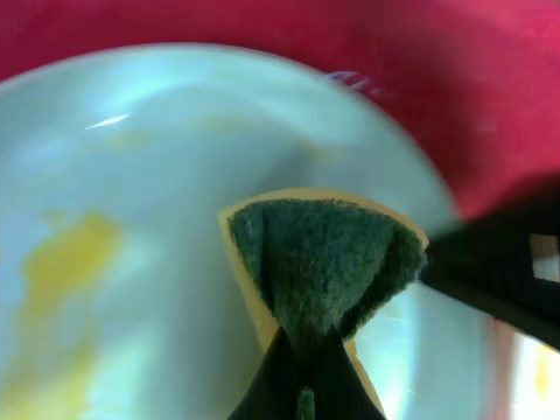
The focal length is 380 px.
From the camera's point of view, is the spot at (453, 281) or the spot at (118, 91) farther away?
spot at (453, 281)
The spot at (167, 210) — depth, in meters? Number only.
0.114
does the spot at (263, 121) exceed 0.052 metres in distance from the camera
yes
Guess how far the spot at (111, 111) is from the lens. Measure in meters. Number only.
0.109
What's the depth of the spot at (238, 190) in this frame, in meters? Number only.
0.122
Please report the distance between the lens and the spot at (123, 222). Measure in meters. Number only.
0.109
